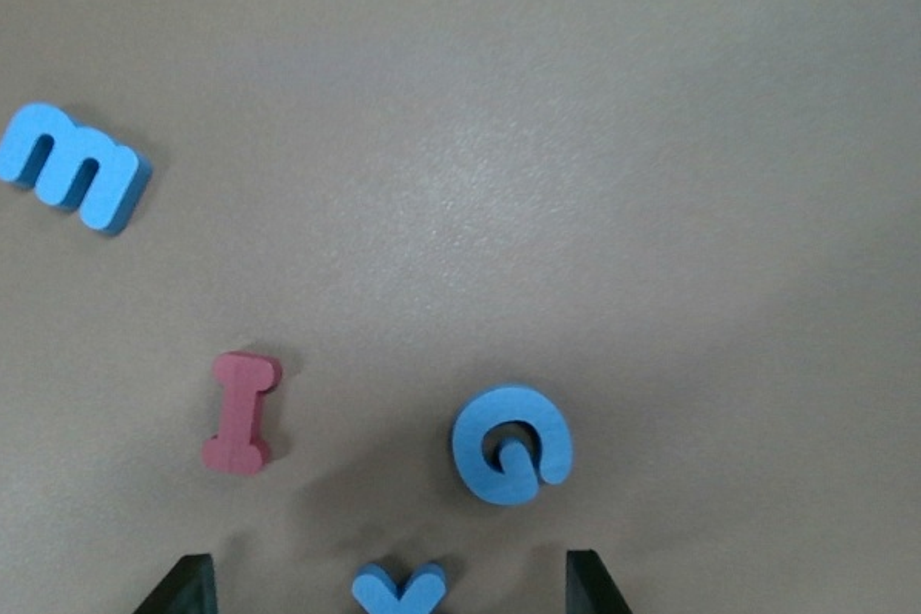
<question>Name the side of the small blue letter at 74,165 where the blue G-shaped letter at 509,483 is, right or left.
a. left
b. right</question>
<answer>b.</answer>
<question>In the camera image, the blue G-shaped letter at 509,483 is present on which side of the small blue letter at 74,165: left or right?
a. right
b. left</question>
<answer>a.</answer>
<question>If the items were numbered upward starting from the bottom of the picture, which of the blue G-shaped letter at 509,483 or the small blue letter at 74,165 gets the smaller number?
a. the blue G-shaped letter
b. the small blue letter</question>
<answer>a.</answer>
